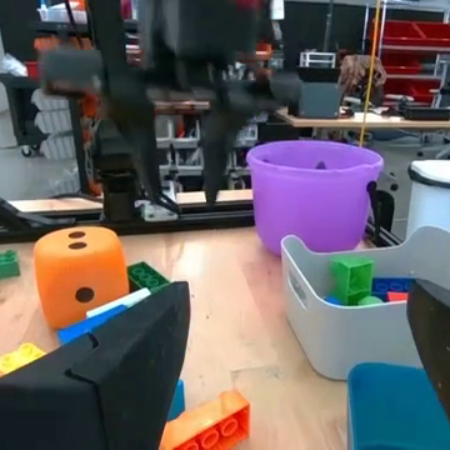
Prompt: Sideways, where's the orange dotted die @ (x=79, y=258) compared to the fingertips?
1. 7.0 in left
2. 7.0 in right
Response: 1

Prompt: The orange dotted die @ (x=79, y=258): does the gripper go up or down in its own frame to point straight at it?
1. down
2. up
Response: 1

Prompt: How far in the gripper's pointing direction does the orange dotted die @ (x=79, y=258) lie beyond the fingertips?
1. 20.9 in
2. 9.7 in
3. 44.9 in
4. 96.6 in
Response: 2

